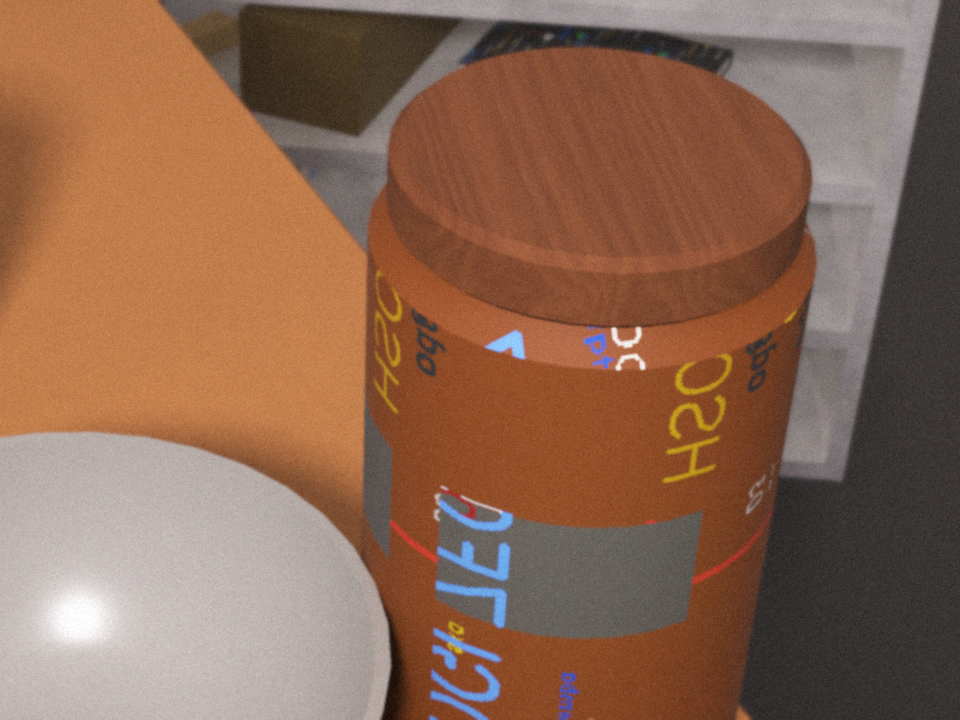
The distance separating the surface at <169, 633> and the jar seen at <579, 385> is roughly 14.8 centimetres.
The surface at <400, 462> lies at a distance from the surface at <850, 682> of about 120.6 centimetres.
A straight line from the surface at <496, 330> to the surface at <612, 314> would be 2.1 centimetres long.
The picture puts the surface at <612, 314> at a depth of 35.1 centimetres.
The camera's distance to the jar seen at <579, 385> comes out to 35.6 centimetres.
Relative to the surface at <400, 462>, the surface at <169, 633> is further back by 7.0 centimetres.
